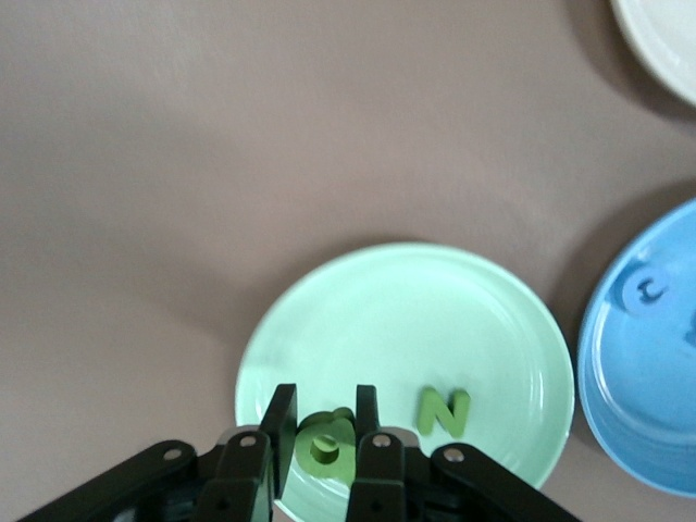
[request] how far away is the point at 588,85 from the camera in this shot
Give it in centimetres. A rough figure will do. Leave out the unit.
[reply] 24
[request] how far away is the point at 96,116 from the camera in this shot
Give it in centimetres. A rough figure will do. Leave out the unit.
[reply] 23
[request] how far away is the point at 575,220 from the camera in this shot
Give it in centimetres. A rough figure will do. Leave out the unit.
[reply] 25
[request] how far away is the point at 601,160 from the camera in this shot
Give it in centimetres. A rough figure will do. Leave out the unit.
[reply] 25
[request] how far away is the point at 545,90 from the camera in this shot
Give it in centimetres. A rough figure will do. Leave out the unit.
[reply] 24
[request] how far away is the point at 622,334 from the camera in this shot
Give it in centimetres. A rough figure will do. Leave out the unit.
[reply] 26
